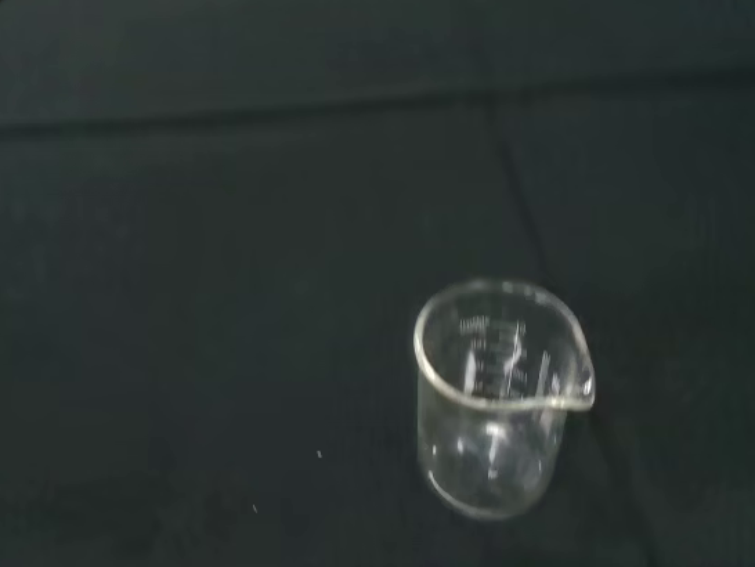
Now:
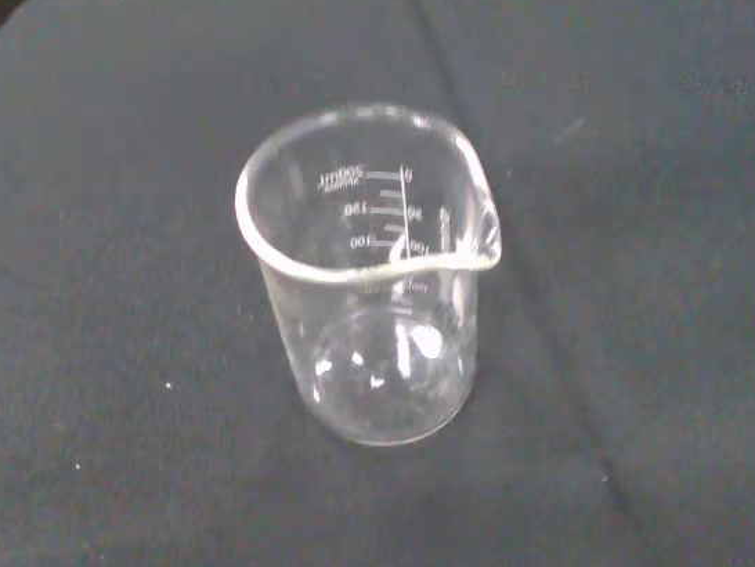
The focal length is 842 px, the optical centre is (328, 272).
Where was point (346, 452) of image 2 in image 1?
[455, 521]
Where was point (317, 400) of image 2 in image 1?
[439, 479]
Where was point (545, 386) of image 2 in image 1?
[606, 491]
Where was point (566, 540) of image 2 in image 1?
out of view
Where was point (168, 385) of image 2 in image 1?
[322, 451]
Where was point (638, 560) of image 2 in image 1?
out of view
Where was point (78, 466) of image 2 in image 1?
[257, 505]
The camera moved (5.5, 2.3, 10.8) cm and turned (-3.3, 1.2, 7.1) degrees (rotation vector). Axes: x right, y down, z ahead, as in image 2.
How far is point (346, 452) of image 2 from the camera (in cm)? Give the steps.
Same point in image 1: (455, 521)
Lens distortion: small
Corrected for the turn = (455, 521) rotated by (3.3, -1.2, -7.1) degrees = (462, 452)
Shift in x = 462 - 346 = 116 px
Pixels from centre = 462 - 328 = 134 px
Depth = (focal length × move right - pixels from centre × move ahead) / shift = (842 × 5.5 - 134 × 10.8) / 116 = (4631 - 1447.2) / 116 = 3183.8 / 116 = 27.4 cm
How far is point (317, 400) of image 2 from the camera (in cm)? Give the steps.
Same point in image 1: (439, 479)
Lens distortion: small
Corrected for the turn = (439, 479) rotated by (3.3, -1.2, -7.1) degrees = (441, 414)
Shift in x = 441 - 317 = 124 px
Pixels from centre = 441 - 328 = 113 px
Depth = (focal length × move right - pixels from centre × move ahead) / shift = (842 × 5.5 - 113 × 10.8) / 124 = (4631 - 1220.4) / 124 = 3410.6 / 124 = 27.5 cm
